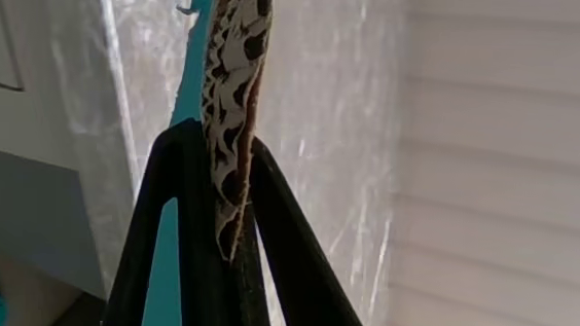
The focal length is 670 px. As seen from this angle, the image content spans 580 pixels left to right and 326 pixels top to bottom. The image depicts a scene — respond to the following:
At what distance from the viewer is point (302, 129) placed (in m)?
0.561

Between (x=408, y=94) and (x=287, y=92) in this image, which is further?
(x=408, y=94)

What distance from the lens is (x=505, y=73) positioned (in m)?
0.738

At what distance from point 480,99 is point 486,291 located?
0.893 feet

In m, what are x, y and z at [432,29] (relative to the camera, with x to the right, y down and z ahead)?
(0.142, -0.139, 0.740)

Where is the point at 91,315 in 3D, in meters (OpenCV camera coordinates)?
(-0.284, 0.218, 0.921)

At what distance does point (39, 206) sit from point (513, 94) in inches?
19.42

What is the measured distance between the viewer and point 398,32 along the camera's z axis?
29.79 inches

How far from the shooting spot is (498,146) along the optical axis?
0.787 metres

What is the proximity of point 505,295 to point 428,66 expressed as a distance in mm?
319

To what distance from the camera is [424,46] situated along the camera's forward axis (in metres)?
0.755

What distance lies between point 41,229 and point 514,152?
1.666 ft

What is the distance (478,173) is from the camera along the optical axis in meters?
0.813

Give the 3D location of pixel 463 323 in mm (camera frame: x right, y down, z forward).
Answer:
(223, 214, 951)

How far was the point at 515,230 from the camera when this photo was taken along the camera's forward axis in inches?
32.84

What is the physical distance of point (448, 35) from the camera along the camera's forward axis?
738 mm

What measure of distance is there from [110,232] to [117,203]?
21mm

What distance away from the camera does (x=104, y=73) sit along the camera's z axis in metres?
0.298

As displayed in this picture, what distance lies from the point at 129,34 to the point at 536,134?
55.8 cm
